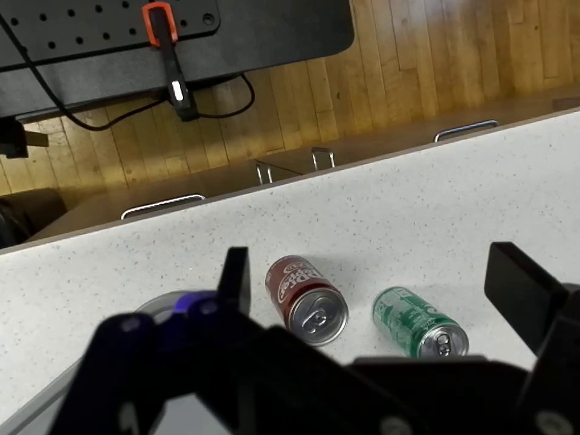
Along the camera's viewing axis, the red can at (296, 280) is 40.2 centimeters out.
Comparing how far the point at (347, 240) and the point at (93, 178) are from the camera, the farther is the point at (93, 178).
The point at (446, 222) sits 51.3 centimeters from the camera.
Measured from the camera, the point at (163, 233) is 43.7 centimeters away.
